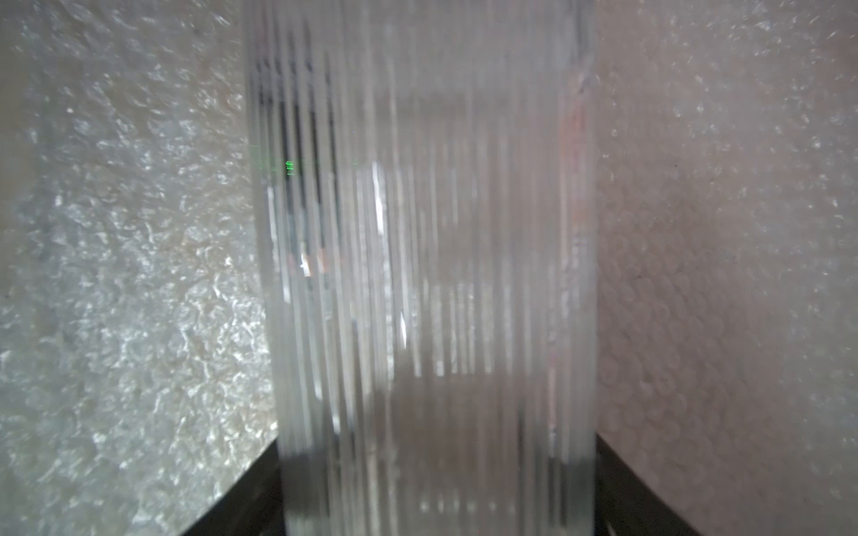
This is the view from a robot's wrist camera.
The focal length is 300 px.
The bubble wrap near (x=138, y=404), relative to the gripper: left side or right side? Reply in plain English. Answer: Left, I think.
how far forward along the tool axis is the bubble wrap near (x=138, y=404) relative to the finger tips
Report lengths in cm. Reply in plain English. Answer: 1.0 centimeters more.
